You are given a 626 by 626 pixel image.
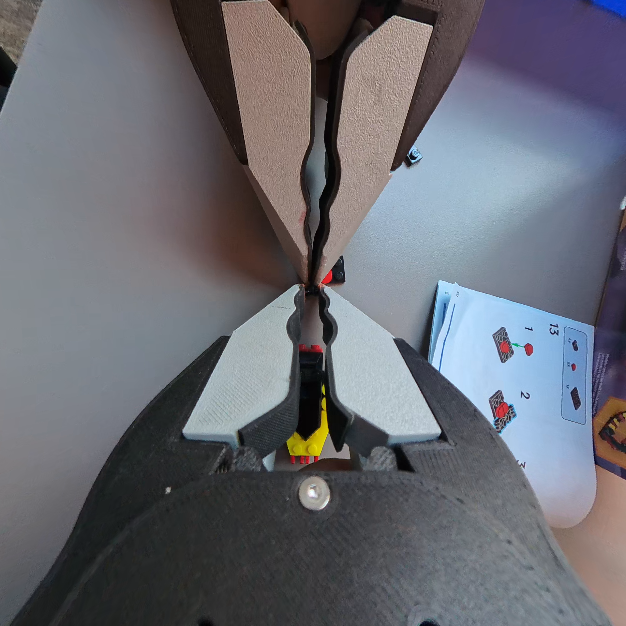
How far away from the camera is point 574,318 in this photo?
164mm

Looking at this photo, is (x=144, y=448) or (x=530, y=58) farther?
(x=530, y=58)

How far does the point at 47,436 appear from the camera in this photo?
5.91 inches

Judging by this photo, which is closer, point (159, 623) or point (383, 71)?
point (159, 623)

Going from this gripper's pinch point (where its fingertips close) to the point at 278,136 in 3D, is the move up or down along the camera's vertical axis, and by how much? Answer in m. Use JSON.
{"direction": "up", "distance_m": 0.049}

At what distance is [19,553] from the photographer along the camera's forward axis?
0.149 m

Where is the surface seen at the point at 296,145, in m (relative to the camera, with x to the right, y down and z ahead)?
(-0.006, -0.061, 0.096)

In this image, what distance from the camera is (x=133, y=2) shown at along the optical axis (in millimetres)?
153

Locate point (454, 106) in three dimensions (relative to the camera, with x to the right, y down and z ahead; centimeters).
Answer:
(8.7, -12.7, 16.2)

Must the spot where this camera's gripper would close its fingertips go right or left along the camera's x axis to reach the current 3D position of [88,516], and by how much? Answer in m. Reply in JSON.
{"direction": "left", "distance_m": 0.042}

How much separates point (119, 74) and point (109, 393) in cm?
18.6

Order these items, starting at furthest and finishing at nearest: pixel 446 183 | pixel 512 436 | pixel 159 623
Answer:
pixel 446 183, pixel 512 436, pixel 159 623

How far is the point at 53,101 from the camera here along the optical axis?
15.1 cm

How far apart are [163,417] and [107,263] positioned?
129 mm

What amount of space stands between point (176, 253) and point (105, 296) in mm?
47

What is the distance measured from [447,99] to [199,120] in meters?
0.151

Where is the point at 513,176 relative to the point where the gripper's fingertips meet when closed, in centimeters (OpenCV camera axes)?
(12.5, -7.1, 1.0)

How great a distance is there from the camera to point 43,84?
0.495 feet

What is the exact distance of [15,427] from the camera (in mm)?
149

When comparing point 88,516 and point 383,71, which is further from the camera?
point 383,71

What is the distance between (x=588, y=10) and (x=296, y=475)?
30.5 cm

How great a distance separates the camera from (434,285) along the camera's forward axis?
0.528 ft

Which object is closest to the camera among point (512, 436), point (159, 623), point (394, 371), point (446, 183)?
point (159, 623)

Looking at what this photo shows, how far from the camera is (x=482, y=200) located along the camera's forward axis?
162mm

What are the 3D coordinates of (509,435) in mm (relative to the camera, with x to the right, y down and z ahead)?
(106, 66, 141)

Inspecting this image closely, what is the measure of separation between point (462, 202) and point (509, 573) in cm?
17.3

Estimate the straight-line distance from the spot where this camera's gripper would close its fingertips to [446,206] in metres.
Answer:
0.098
